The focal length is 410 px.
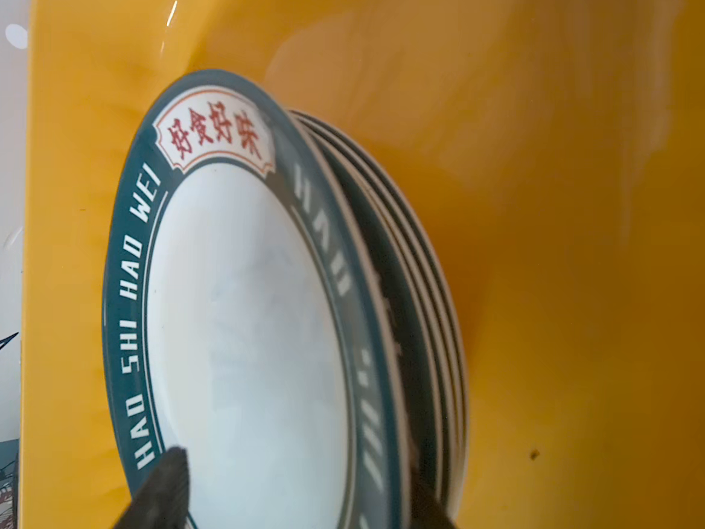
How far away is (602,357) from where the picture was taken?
0.12 metres

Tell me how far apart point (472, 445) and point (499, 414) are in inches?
0.51

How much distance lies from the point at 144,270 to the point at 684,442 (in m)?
0.18

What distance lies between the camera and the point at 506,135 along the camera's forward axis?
0.12 metres

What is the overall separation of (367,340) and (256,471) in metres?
0.08

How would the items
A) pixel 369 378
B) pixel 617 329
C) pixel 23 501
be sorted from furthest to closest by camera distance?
pixel 23 501 > pixel 617 329 > pixel 369 378

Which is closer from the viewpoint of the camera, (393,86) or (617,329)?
(617,329)

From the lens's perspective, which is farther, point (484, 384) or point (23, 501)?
point (23, 501)

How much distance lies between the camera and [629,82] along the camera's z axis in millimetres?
109

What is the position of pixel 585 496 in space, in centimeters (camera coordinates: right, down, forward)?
(5.8, 5.5, 12.1)

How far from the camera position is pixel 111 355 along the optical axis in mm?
185

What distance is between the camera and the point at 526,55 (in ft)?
0.40

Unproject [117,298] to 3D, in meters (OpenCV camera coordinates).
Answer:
(-0.114, 0.015, 0.182)

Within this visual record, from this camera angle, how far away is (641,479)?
0.12 meters

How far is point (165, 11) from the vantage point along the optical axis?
0.18m

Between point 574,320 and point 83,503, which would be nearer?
point 574,320

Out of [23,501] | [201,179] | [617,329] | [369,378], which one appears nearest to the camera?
[369,378]

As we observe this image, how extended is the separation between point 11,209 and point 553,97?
0.28m

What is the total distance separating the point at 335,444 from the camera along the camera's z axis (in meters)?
0.11

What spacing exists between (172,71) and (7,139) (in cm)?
10.0

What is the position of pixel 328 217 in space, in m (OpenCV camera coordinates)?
(-0.006, -0.010, 0.089)

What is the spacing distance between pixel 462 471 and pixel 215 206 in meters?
0.11

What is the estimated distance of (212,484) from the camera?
0.16 metres
